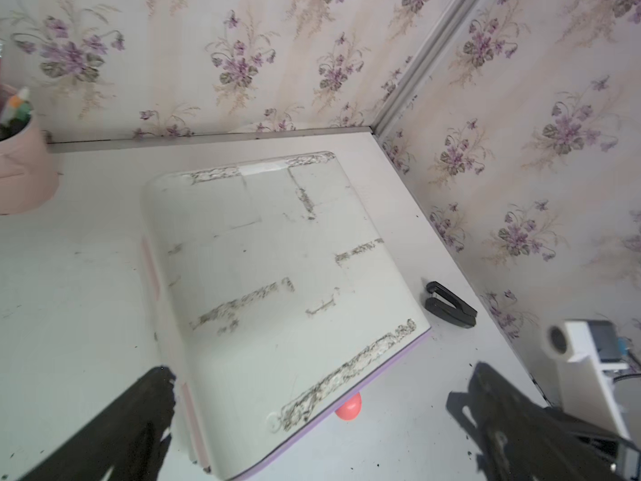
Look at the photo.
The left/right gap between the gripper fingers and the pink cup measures 353 millimetres to the left.
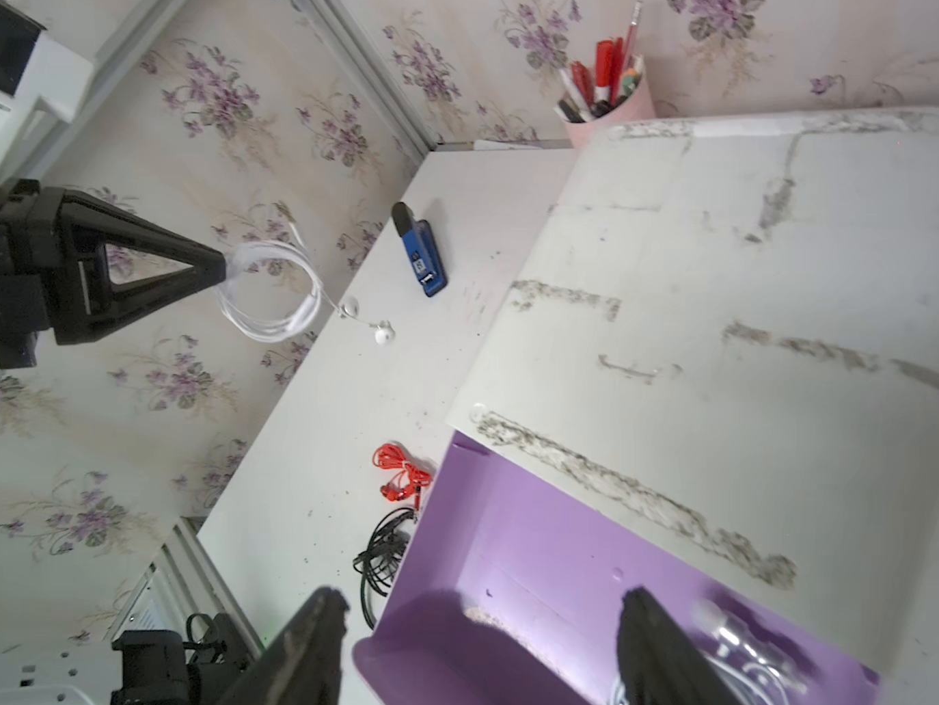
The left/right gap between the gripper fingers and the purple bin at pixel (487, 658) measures 8 millimetres to the right.
